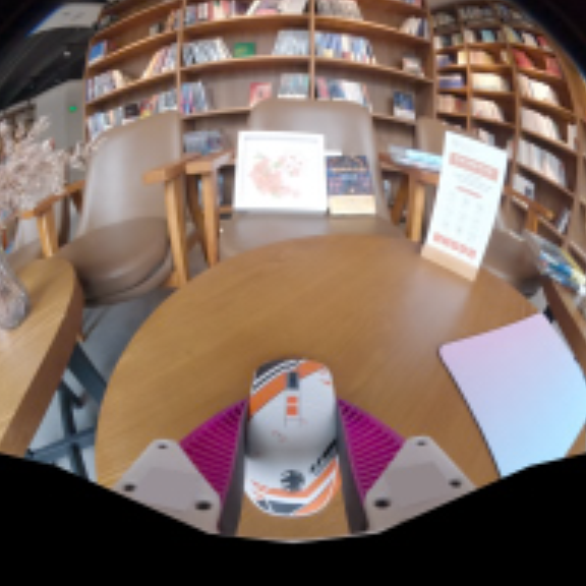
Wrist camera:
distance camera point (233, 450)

The depth of point (233, 450) is 3.8 inches.

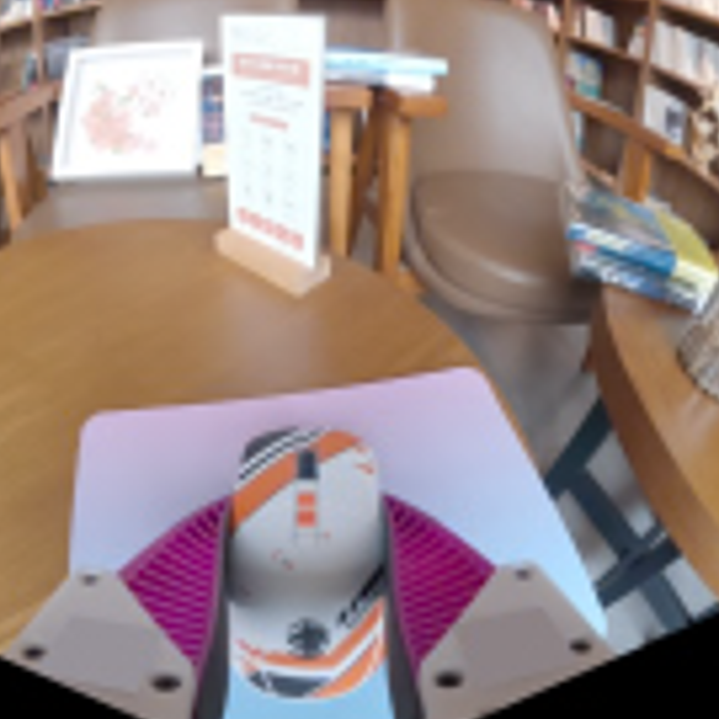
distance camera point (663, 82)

The depth of point (663, 82) is 63.1 inches.

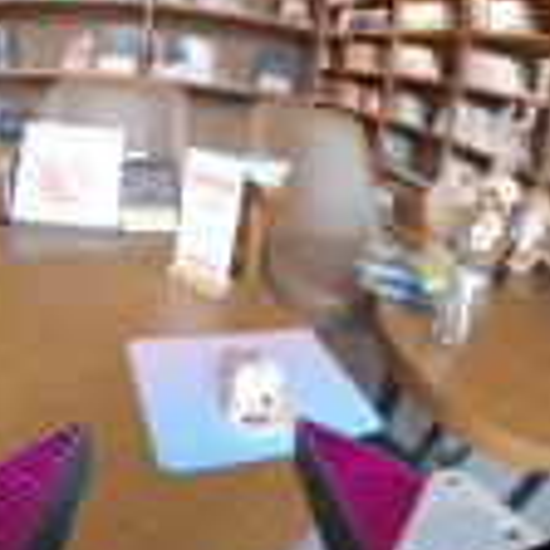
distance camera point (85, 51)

The depth of point (85, 51) is 71.0 inches.

